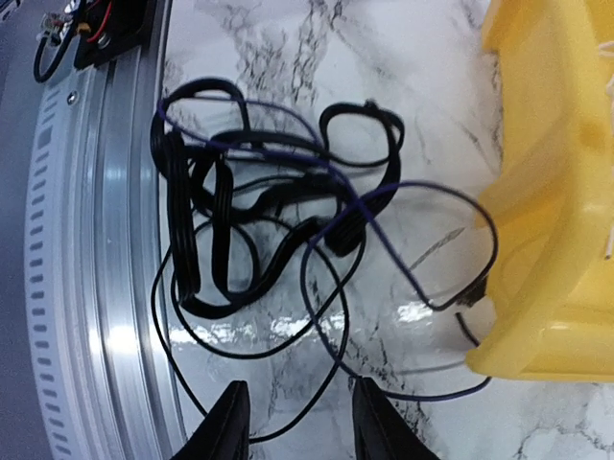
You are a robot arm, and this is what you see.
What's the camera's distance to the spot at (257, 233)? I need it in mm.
138 millimetres
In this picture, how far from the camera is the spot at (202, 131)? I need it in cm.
15.5 centimetres
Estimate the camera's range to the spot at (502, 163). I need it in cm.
12.1 centimetres
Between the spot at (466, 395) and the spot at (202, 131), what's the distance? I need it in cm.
16.9 centimetres
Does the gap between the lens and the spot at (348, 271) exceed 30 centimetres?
no
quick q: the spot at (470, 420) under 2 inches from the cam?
no
